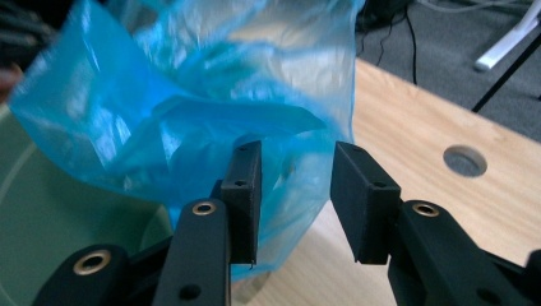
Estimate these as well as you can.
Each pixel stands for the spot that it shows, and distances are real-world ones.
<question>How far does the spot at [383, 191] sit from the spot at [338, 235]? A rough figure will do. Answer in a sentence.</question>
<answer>I get 26 centimeters.</answer>
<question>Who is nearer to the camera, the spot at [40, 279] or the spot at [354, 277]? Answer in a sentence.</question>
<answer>The spot at [40, 279] is closer.</answer>
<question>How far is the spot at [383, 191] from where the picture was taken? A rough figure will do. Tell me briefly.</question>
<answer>Depth: 7 centimeters.</answer>
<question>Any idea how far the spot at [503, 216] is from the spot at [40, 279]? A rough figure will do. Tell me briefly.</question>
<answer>43 centimeters</answer>
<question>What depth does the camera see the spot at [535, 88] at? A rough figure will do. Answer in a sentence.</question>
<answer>The camera is 118 centimeters from the spot at [535, 88].</answer>
